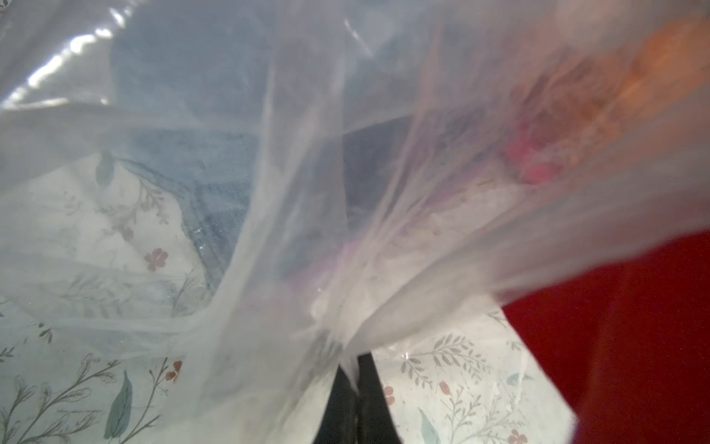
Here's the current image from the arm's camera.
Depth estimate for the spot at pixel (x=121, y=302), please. 18.1 centimetres
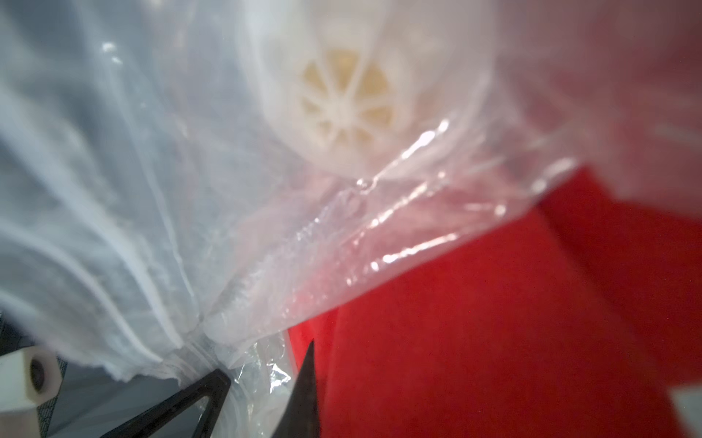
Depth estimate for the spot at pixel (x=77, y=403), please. 38.3 centimetres
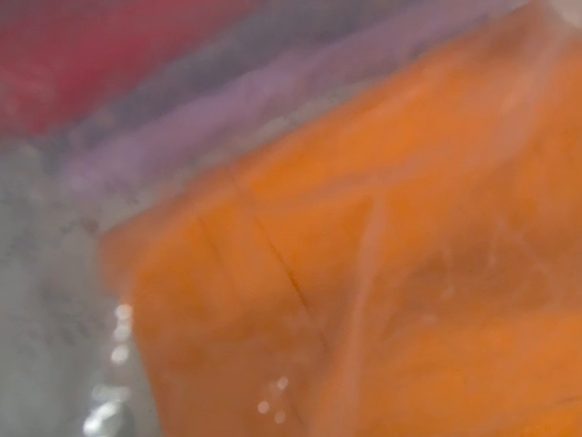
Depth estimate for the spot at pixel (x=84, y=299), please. 25.5 centimetres
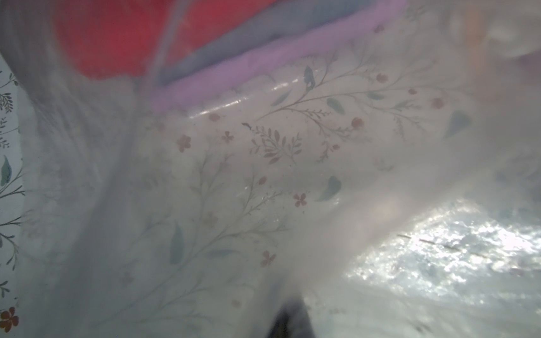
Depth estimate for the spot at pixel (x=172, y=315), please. 18.7 centimetres
